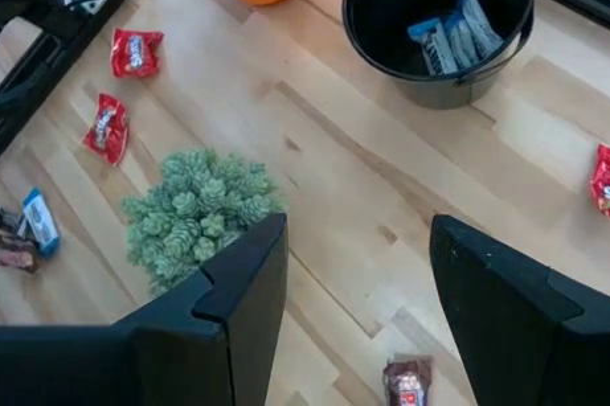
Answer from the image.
### Imagine arms parked at each side of the frame. Which arm, left or right, would need to stretch less to reach the dark brown candy bar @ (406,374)?
Right.

### A card covers exactly one half of the image, left or right. Which half must it be if the dark brown candy bar is hidden?
Right.

